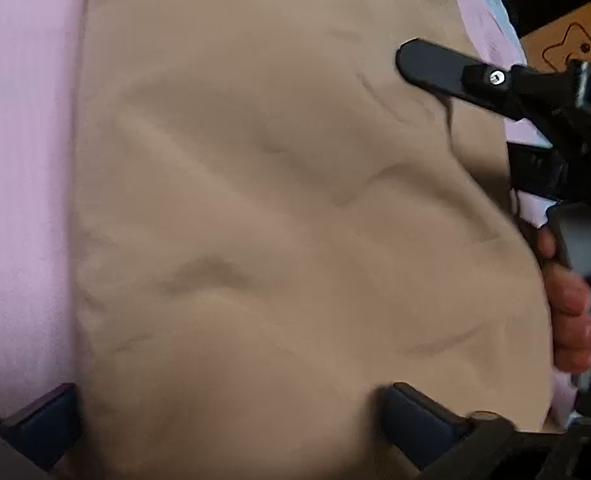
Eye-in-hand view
Distance from camera: which is greater, the spot at pixel 484,271 or the spot at pixel 196,89? -> the spot at pixel 484,271
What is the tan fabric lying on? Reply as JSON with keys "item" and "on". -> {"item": "tan fabric", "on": "pale pinkish-purple surface"}
how far away is the spot at pixel 150,221 from the camera in this shot -> 0.132 m
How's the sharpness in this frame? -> It's fairly soft, with the cloth and the lower dark parts looking blurry.
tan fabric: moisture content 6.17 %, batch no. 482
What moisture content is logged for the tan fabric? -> The logged moisture content is 6.17 %.
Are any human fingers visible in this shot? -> Yes, at the right edge.
